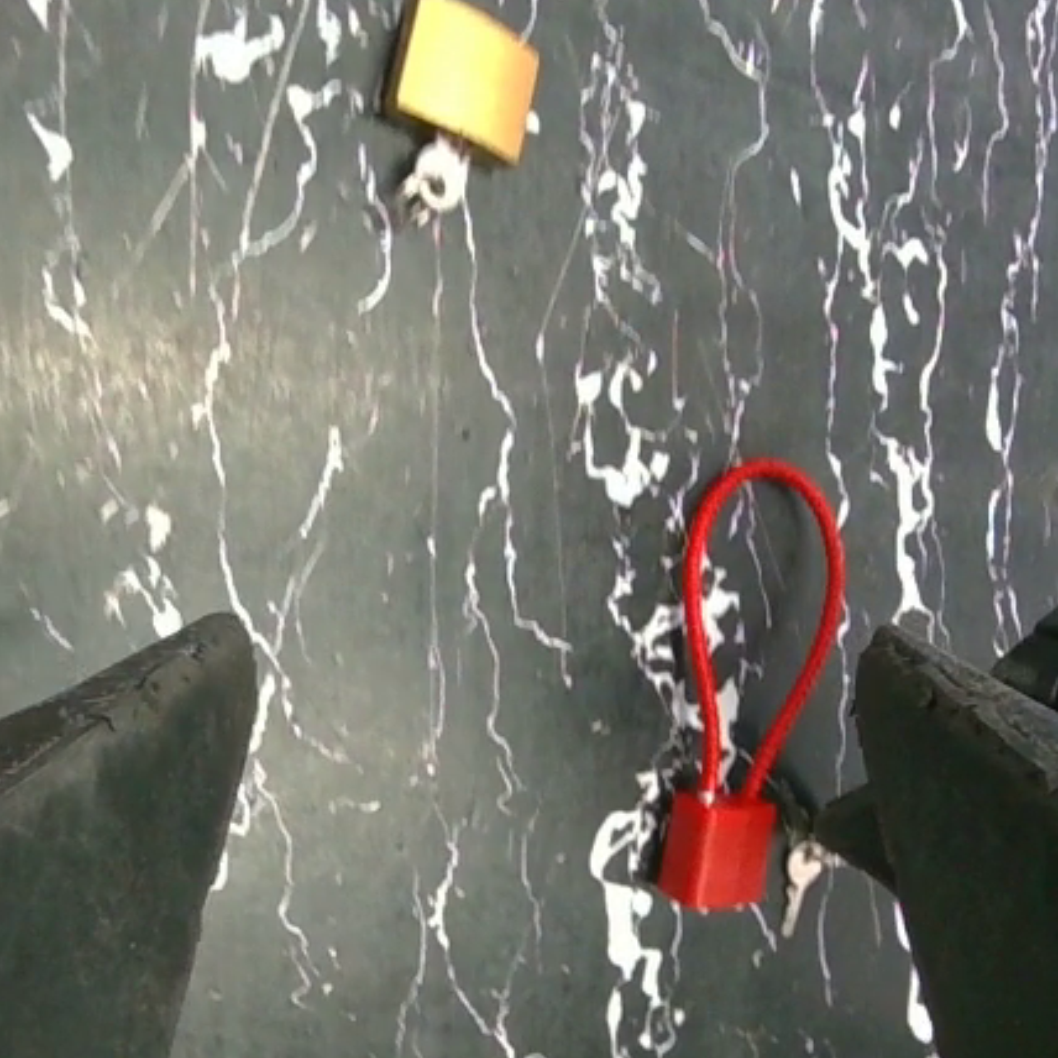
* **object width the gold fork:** not visible
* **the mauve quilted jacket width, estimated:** no mauve quilted jacket in this image
